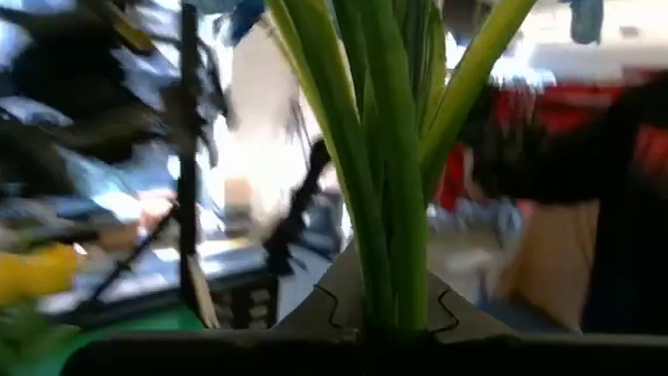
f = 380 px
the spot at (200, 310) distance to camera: 31.6 inches.
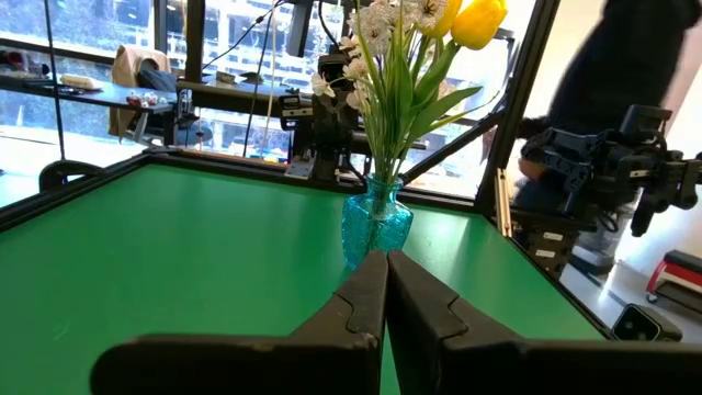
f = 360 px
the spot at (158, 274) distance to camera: 15.5 inches.
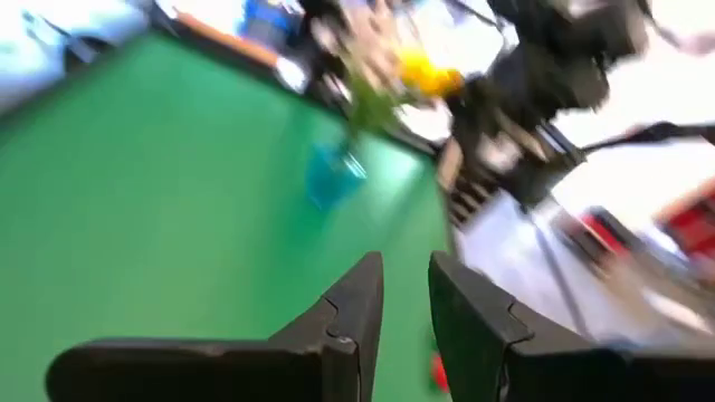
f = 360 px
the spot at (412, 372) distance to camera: 19.9 inches.
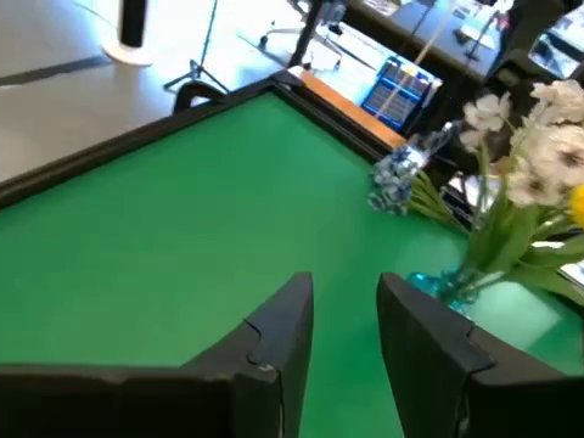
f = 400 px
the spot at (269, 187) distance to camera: 24.0 inches.
